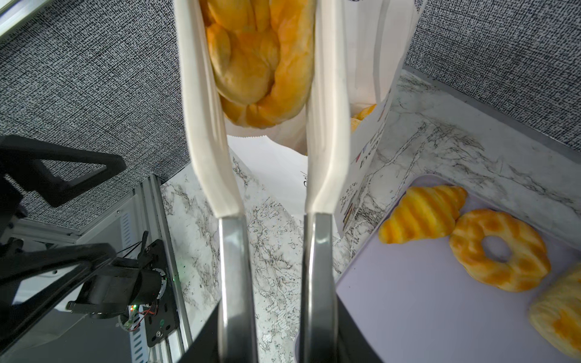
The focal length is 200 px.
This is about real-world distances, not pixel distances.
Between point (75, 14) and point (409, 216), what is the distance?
2.168ft

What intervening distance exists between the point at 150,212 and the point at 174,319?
280 millimetres

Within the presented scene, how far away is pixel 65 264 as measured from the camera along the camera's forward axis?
0.397 ft

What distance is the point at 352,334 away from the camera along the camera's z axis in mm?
64

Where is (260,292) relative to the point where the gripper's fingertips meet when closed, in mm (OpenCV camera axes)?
(-39, 161, 293)

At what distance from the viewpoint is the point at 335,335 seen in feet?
0.198

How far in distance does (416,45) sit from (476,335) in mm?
534

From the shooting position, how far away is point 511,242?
0.287 m

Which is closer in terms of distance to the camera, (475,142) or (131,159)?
(475,142)

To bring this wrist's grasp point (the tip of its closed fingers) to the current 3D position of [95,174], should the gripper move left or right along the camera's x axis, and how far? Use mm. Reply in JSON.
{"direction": "left", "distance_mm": 179}

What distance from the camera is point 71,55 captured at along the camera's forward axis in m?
0.392

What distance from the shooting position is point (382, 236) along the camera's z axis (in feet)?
1.122

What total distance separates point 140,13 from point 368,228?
0.591 meters

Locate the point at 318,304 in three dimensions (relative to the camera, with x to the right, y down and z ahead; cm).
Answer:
(1.1, 3.7, 6.1)

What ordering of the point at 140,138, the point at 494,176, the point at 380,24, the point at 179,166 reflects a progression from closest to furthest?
the point at 380,24 → the point at 494,176 → the point at 140,138 → the point at 179,166

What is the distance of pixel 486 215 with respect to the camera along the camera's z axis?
0.304m

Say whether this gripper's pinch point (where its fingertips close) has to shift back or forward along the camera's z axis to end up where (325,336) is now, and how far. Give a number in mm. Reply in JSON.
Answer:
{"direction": "back", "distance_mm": 35}

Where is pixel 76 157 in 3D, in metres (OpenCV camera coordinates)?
(-0.181, -0.013, 0.178)

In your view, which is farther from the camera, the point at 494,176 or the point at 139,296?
the point at 139,296

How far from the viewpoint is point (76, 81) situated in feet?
1.374

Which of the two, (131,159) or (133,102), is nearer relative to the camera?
(133,102)

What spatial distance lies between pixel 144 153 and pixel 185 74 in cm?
64.2

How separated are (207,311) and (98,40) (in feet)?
1.784

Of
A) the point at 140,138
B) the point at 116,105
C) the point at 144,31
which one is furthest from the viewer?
the point at 140,138

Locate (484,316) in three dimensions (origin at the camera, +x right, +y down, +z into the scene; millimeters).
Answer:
(277, 182, 277)

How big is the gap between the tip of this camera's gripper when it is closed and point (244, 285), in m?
0.043

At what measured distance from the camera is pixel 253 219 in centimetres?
45.8
